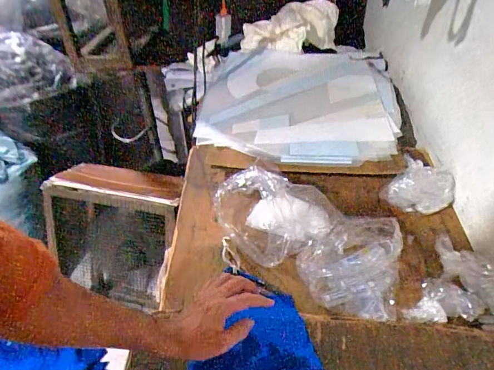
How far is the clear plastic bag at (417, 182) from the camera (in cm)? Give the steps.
Endpoints: (392, 179), (453, 201)
Real span: about 14.2 cm
Span in pixels = sqrt((453 - 392)^2 + (201 - 179)^2) = 65 px
Focal length: about 370 px
Distance from the camera = focal length * real span / span in pixels = 370 * 14.2 / 65 = 80.8 cm
